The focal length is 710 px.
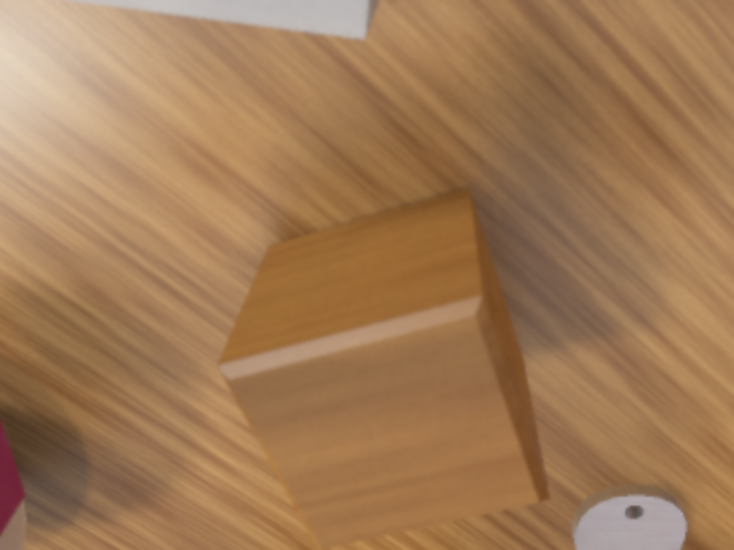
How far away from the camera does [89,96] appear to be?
0.372 feet

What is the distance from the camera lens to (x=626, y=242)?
119 mm

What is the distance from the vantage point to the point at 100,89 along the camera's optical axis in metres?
0.113

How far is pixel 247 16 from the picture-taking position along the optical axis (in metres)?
0.073

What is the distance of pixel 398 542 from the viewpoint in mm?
160

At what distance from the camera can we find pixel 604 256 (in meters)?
0.121

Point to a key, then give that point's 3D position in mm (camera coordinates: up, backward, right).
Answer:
[626, 542], at (-56, -151, 55)

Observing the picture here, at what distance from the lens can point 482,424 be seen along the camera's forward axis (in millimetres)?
95

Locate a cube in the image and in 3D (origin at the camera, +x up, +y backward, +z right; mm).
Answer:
(386, 375), at (-13, -92, 3)

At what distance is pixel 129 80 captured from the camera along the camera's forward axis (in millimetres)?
112
